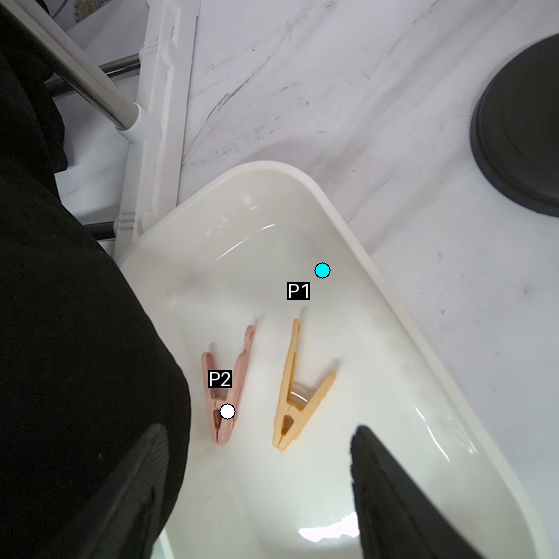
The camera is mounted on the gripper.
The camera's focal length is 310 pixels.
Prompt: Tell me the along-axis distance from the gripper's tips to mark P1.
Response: 13.8 cm

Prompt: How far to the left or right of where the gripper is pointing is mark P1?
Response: right 4.6 cm

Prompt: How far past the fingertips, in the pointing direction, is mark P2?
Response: 9.2 cm

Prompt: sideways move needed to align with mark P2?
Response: left 2.2 cm

